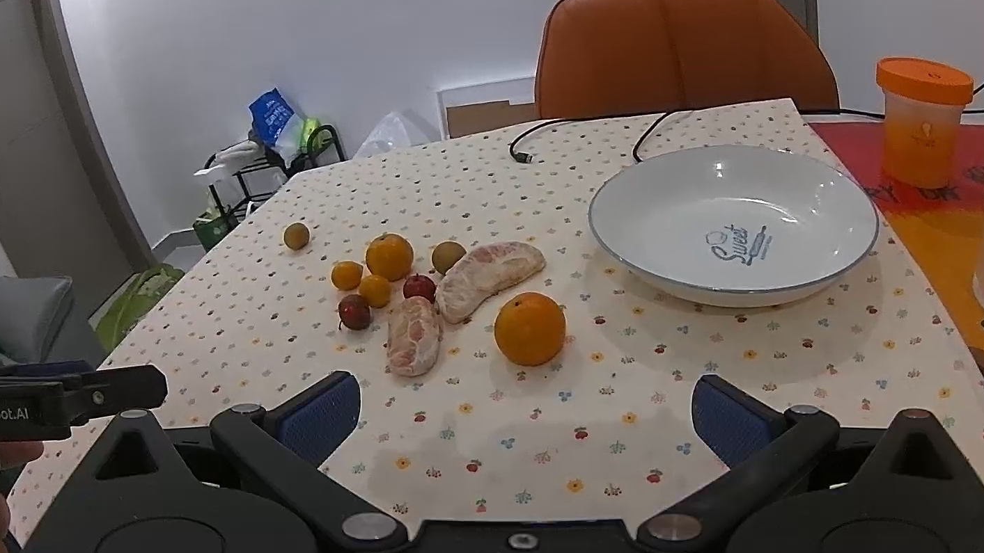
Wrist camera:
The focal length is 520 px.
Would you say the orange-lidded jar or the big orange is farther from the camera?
The orange-lidded jar

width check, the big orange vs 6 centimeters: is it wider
Nope

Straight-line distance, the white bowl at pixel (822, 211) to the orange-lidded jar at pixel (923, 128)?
About 15.2 centimeters

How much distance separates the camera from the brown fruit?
About 49.3 centimeters

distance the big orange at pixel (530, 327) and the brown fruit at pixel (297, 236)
About 31.5 centimeters

